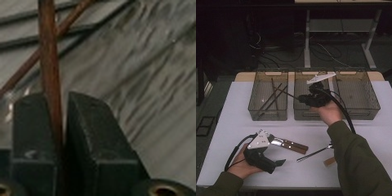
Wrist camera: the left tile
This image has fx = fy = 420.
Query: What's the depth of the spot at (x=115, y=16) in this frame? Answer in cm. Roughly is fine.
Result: 21cm.
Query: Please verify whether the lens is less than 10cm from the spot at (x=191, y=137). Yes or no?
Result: No.
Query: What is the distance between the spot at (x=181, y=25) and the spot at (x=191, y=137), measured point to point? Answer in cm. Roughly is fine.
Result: 8cm.
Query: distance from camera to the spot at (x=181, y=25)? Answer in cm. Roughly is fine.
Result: 28cm.
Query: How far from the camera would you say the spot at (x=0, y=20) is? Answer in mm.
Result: 300mm.
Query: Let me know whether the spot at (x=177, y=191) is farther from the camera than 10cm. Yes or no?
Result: No.
